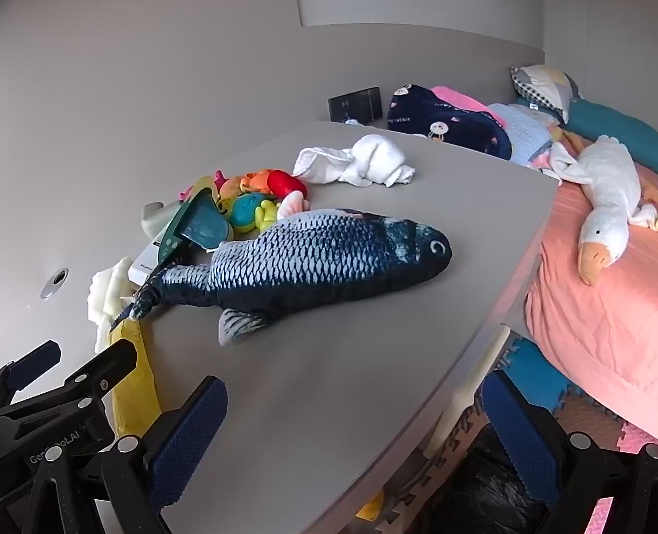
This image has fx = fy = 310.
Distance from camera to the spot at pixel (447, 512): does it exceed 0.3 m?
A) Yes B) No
A) Yes
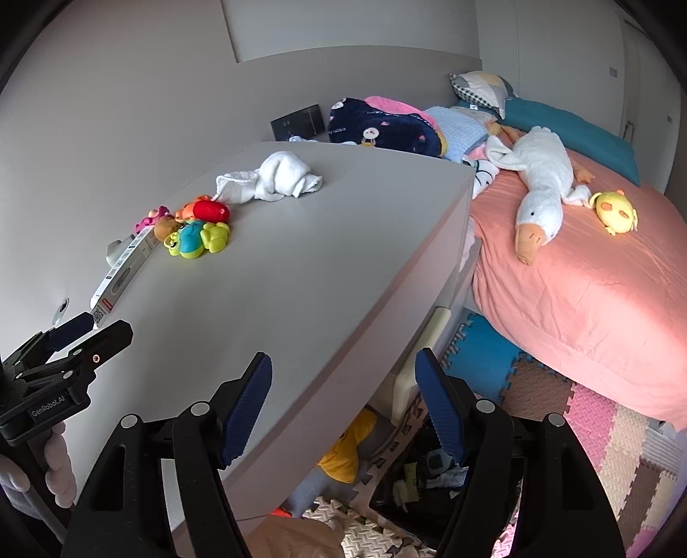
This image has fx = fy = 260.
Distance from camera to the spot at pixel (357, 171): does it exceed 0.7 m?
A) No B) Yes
A) No
